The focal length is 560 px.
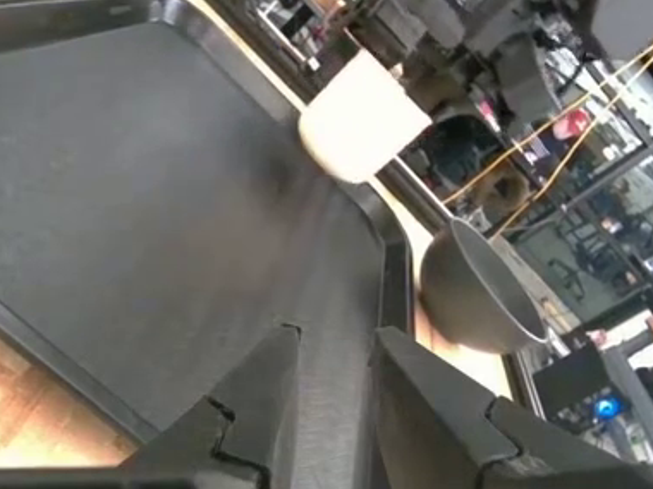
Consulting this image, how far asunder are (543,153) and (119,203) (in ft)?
11.264

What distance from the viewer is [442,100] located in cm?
50.8

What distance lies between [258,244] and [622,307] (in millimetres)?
3466

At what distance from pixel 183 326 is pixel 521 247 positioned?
3.537 m

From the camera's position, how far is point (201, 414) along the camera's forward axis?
68mm

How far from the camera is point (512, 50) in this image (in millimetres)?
466

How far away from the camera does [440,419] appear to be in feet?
0.229

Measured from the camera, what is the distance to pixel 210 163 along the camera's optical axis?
1.374 feet

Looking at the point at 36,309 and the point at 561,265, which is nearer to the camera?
the point at 36,309

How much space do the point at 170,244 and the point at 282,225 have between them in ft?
0.460

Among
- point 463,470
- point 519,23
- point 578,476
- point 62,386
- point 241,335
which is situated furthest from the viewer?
point 519,23

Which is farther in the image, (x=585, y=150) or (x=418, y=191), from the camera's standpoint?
(x=585, y=150)

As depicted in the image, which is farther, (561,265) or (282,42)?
(561,265)

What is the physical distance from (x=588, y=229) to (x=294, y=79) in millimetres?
3110

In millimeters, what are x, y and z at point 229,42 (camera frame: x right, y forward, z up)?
(-99, 566, 205)

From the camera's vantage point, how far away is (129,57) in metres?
0.423

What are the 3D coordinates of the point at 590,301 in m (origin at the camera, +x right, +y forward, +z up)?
(1.582, 3.431, -0.344)

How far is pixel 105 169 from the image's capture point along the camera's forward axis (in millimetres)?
317

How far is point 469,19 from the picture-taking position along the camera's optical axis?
0.458m

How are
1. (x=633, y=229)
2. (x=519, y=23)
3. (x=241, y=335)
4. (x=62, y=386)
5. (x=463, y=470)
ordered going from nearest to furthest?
(x=463, y=470) → (x=62, y=386) → (x=241, y=335) → (x=519, y=23) → (x=633, y=229)

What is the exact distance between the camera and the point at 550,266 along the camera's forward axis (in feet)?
11.541

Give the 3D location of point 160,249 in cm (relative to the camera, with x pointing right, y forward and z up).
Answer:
(-9.4, 31.1, -0.3)

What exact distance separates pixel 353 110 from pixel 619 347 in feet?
11.132
